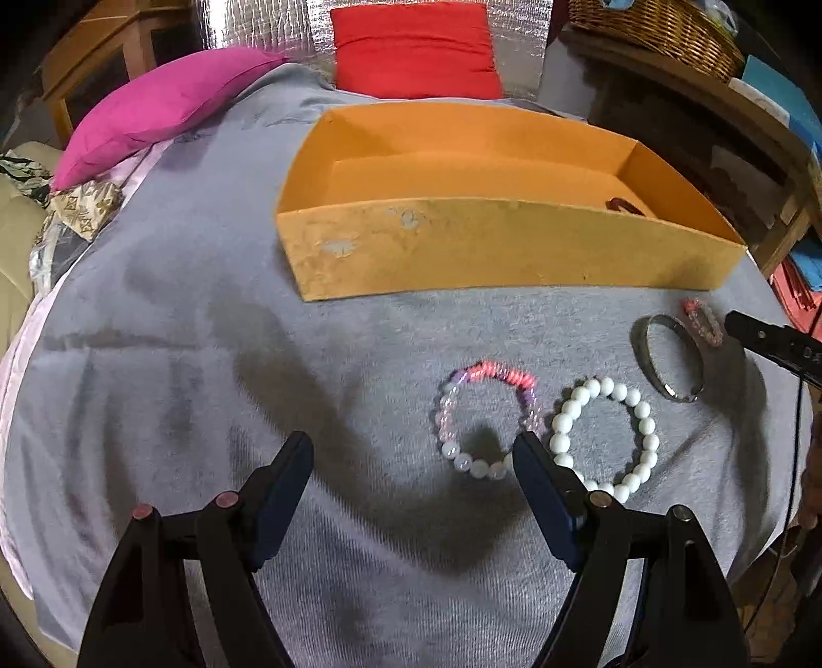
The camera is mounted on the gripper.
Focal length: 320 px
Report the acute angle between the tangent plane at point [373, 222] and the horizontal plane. 88°
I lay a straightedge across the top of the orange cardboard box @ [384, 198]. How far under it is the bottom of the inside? 6 cm
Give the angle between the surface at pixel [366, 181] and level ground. 1°
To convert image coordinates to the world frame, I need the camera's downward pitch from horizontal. 56°
